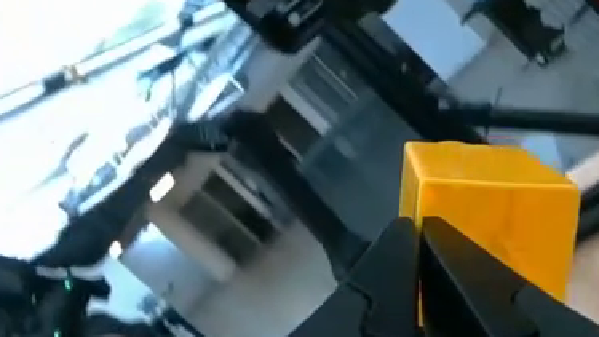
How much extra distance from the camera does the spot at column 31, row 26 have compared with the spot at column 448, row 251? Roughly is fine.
3.0 meters, approximately.
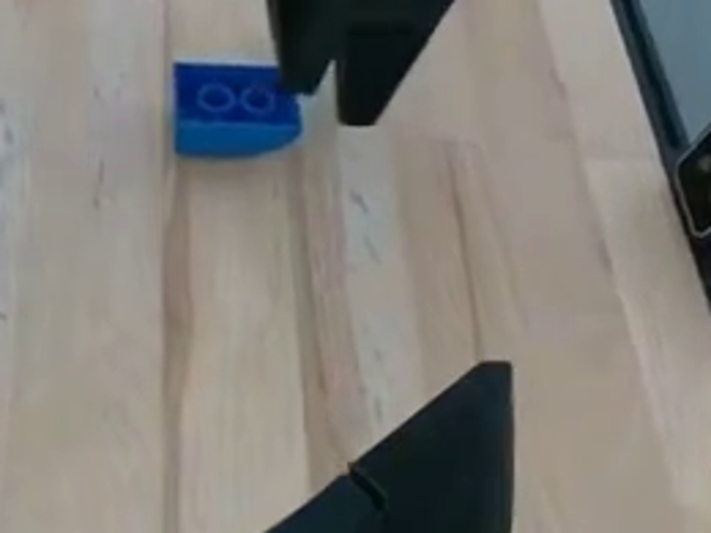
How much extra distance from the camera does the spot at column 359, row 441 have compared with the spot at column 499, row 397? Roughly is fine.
0.2 meters, approximately.
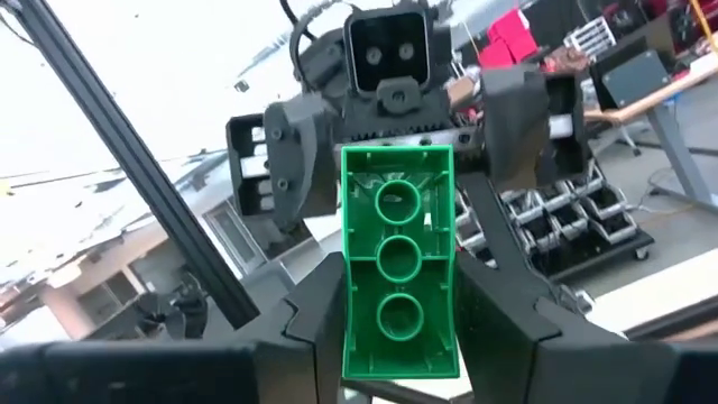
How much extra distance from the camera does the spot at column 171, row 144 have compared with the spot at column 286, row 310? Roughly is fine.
4.2 meters, approximately.
